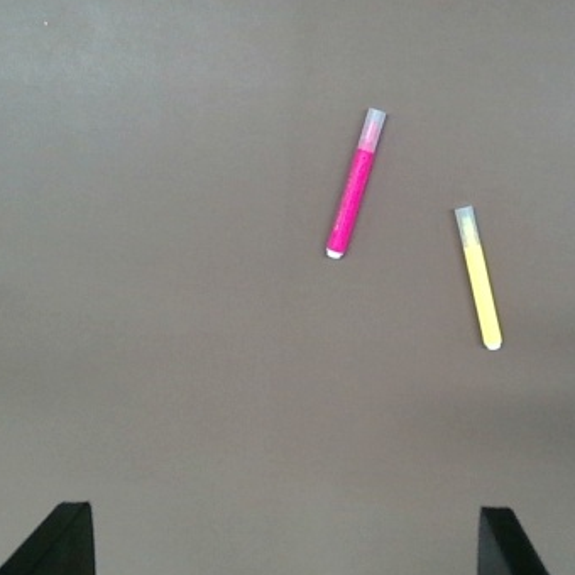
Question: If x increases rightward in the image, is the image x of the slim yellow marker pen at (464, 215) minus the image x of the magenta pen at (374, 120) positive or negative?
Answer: Positive.

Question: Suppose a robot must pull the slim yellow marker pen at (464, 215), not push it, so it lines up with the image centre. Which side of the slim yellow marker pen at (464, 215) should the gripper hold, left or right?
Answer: Left.

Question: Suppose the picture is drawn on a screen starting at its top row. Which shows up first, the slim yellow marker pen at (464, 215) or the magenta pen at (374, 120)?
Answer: The magenta pen.

